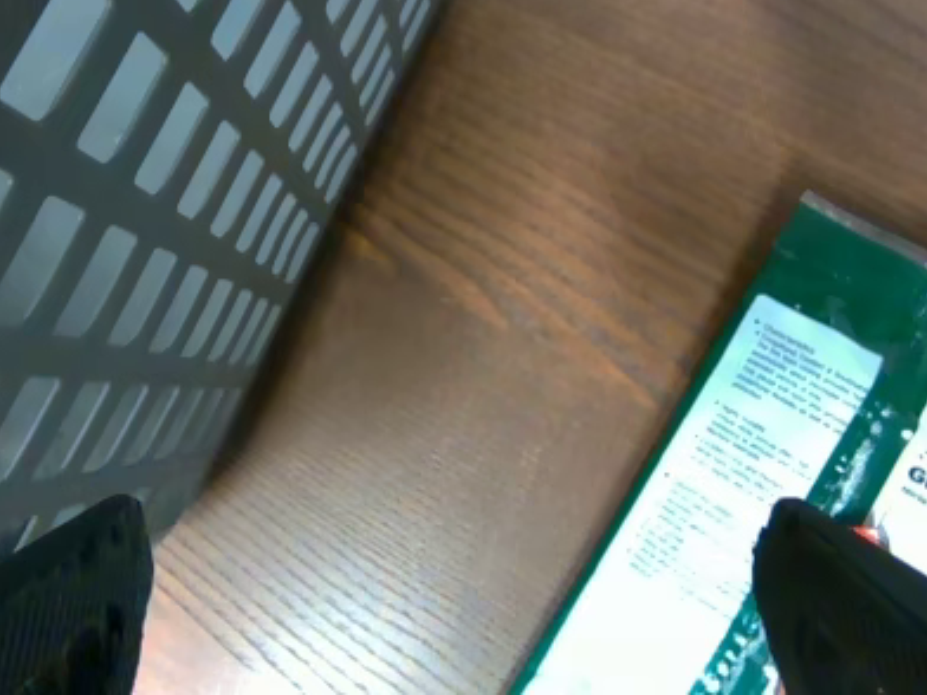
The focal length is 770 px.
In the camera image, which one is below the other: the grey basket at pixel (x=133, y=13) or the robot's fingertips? The robot's fingertips appear below the grey basket at pixel (x=133, y=13) in the camera image.
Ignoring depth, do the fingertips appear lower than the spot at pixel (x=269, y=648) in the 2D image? No.
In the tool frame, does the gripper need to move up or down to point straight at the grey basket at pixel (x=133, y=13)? The gripper should go up.
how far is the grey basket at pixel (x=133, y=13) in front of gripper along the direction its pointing Roughly 8.8 centimetres.
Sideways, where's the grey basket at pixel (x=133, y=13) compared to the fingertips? Something like 6.1 centimetres to the left.
